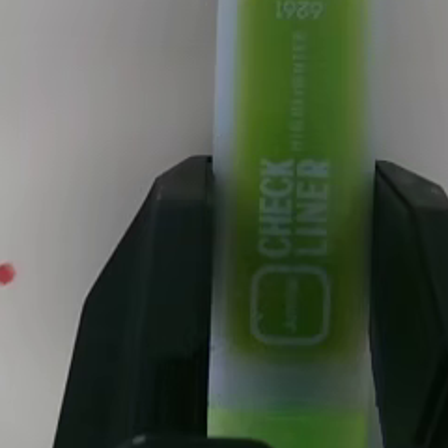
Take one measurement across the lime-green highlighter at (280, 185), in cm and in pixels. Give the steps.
True size ≈ 2.3 cm
Endpoints: (216, 184), (369, 187)
Size in the image = √((369 − 216)² + (187 − 184)²) = 153 px
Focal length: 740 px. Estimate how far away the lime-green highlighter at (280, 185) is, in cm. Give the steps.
Distance from the camera = focal length × true size / size in the image = 740 × 2.3 / 153 = 11.1 cm
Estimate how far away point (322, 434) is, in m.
0.11
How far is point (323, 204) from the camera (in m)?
0.11
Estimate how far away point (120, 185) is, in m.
0.14
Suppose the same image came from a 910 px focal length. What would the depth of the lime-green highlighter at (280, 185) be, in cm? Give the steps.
Distance from the camera = focal length × true size / size in the image = 910 × 2.3 / 153 = 13.7 cm
